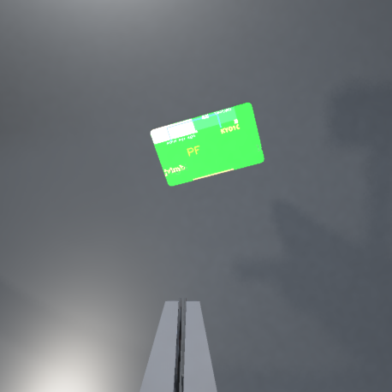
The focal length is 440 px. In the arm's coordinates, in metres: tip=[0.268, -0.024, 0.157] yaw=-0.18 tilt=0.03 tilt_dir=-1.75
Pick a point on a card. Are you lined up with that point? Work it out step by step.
Card: at (208, 145)
Going straight down, the gripper lands at: (190, 95)
Offset right in the image ≈ 0.015 m
Offset up in the image ≈ -0.042 m
Image right, in the arm's axes = (cos(yaw), sin(yaw)) = (cos(-0.18), sin(-0.18)) = (0.984, -0.179)
Image up, in the arm's axes = (-sin(yaw), cos(yaw)) = (0.179, 0.984)
Move = offset right × image right + offset up × image up = 0.015 × (0.984, -0.179) + (-0.042) × (0.179, 0.984) = (0.007, -0.044) m
Goal = tip + move = (0.268, -0.024) + (0.007, -0.044) = (0.275, -0.068) m
Length of the move = √(0.007² + (-0.044)²) = 0.045 m
Lined up (within 0.02 m)? 0.045 ≥ 0.02, so no
